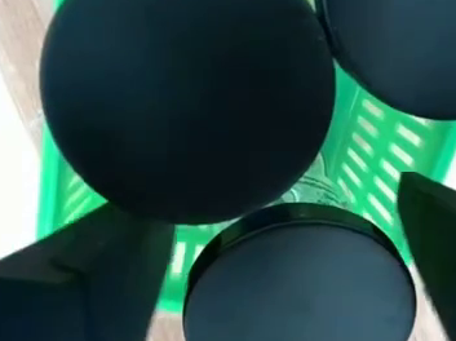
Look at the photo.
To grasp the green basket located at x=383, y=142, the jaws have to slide right.
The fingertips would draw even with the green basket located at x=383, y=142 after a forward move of 0.040 metres.
